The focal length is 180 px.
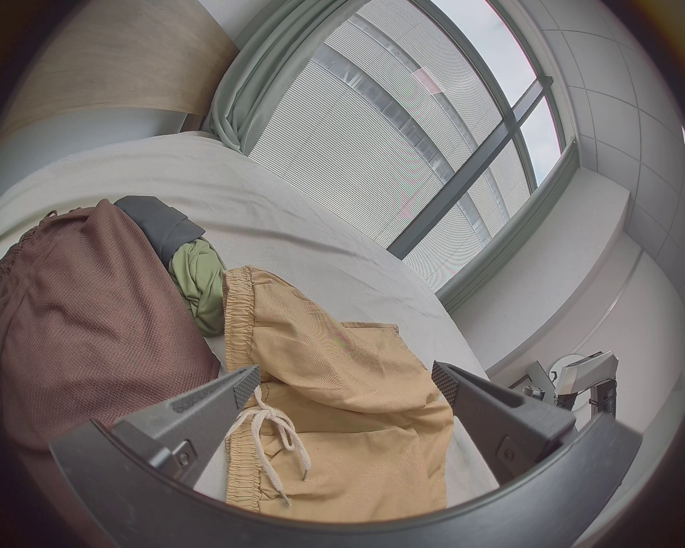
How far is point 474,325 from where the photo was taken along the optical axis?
1698mm

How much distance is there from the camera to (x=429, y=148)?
1.075 m

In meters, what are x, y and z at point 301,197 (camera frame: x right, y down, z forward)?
(-0.205, -0.395, 0.903)

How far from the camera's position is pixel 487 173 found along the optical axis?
115.2 centimetres

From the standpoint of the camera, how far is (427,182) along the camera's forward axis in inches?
49.09

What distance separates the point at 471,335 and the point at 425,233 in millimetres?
1266

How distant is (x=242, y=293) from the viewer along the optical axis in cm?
17.7

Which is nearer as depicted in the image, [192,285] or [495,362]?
[192,285]

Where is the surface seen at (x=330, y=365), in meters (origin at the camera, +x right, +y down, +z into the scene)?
(-0.012, 0.105, 0.197)

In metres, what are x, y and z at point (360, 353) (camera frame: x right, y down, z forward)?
(0.032, 0.129, 0.286)

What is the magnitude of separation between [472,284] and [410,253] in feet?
2.857

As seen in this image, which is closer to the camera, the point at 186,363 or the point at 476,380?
the point at 476,380

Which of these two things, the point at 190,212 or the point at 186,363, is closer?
the point at 186,363

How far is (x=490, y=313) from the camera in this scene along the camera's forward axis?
1.609 metres

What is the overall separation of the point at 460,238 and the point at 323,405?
5.796ft

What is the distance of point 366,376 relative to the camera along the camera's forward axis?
0.263 meters

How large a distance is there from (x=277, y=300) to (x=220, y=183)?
0.479 meters

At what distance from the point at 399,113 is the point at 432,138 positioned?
0.313 metres

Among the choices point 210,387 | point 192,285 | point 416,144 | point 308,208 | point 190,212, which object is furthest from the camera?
point 416,144

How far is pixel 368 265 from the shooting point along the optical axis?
78.2cm

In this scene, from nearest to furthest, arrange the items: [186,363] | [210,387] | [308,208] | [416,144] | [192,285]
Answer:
1. [210,387]
2. [186,363]
3. [192,285]
4. [308,208]
5. [416,144]

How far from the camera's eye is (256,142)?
845 mm

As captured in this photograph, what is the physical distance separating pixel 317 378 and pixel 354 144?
1.225 meters
